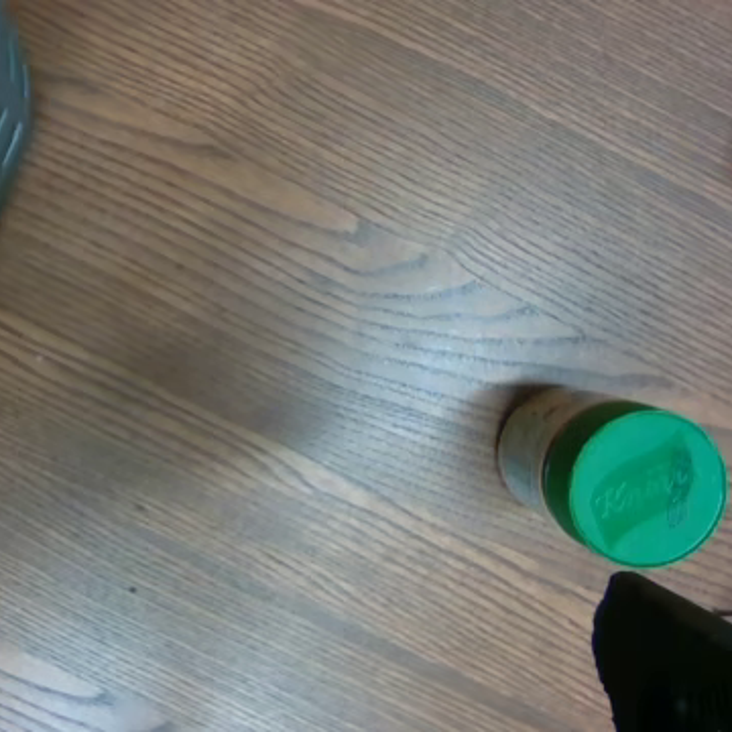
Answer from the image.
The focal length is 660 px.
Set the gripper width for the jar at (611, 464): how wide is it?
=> 5.9 cm, roughly.
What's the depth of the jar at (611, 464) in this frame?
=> 26.2 cm.
